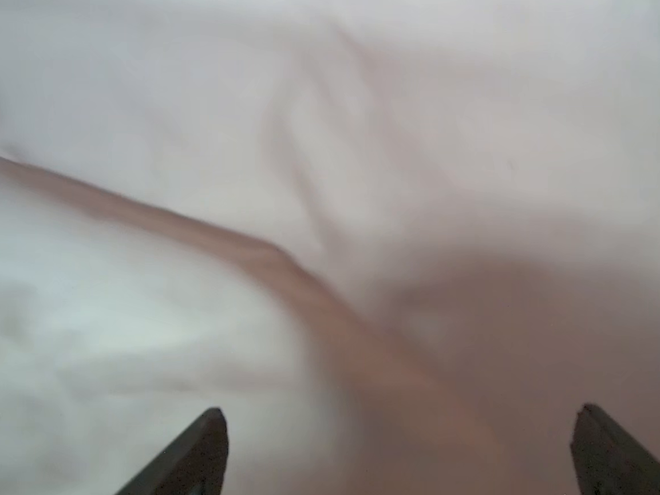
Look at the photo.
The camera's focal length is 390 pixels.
[request] does the spot at [226, 207] exceed 40 cm in distance from the camera
Options: Yes | No
[reply] No
[request] Depth difference? the spot at [62, 75] vs. the spot at [414, 117].
Options: 1.6 cm | 2.5 cm | 4.0 cm | 6.3 cm
[reply] 4.0 cm
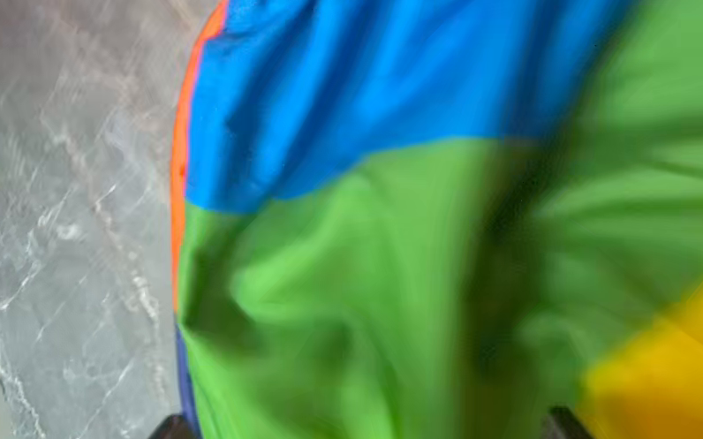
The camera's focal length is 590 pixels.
[request] does the spot at [597, 218] exceed 6.1 cm in distance from the camera
Options: Yes | No
[reply] Yes
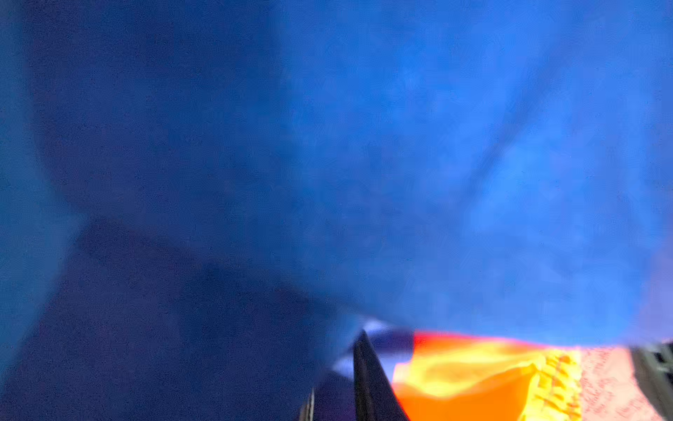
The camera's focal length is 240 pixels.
[request] does the spot at [356, 401] exceed 9 cm in distance from the camera
Options: Yes | No
[reply] No
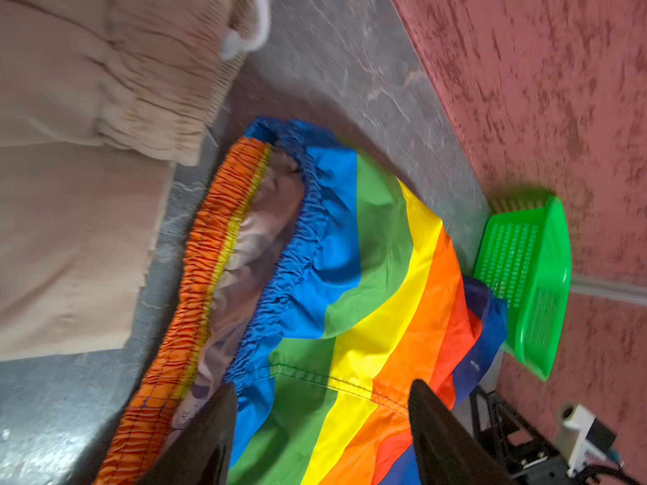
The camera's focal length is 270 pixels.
[request] does the spot at [373, 302] exceed 40 cm in distance from the camera
Options: Yes | No
[reply] No
